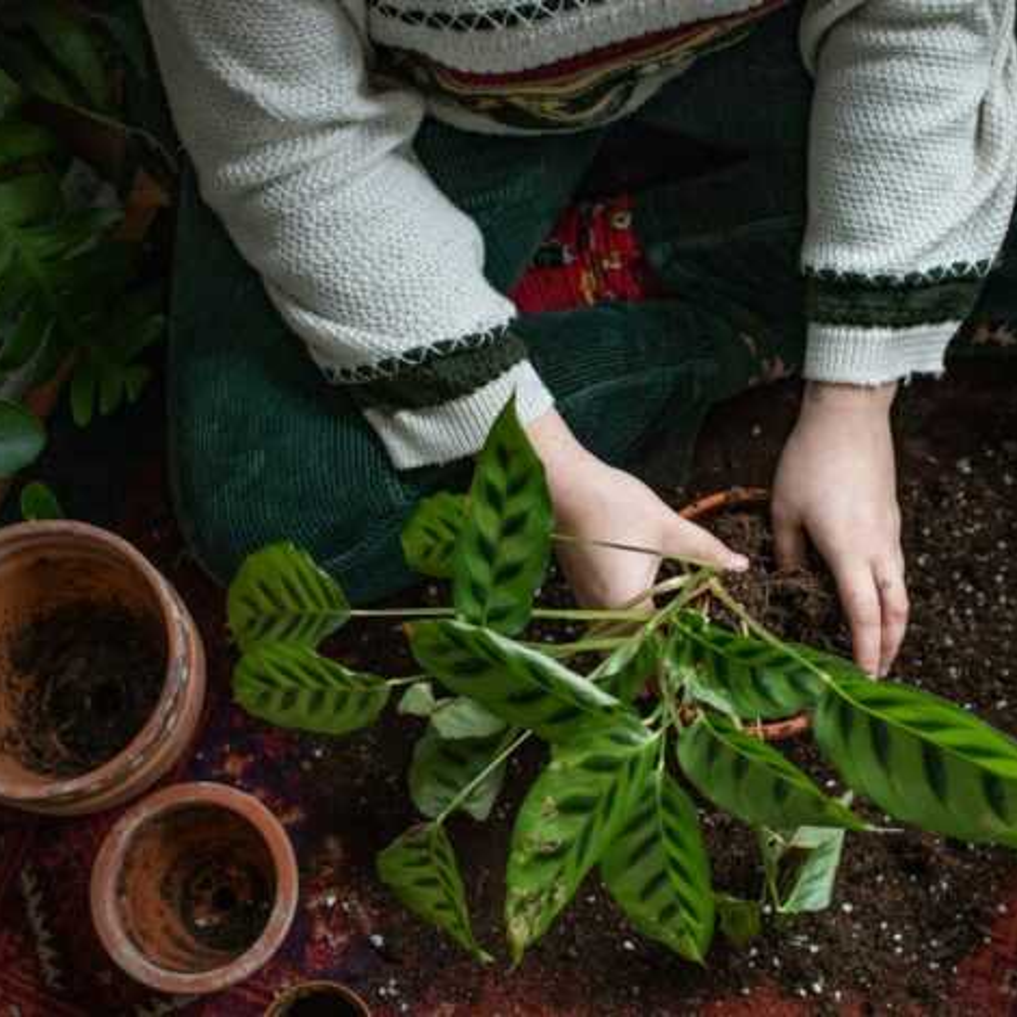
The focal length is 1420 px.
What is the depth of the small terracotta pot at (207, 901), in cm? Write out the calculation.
Edges: (193, 781), (193, 996)
Real size ≈ 18.5 cm
Apparent size = 996 - 781 = 215 px
Distance from the camera = focal length × real size / apparent size = 1420 × 18.5 / 215 = 122.2 cm
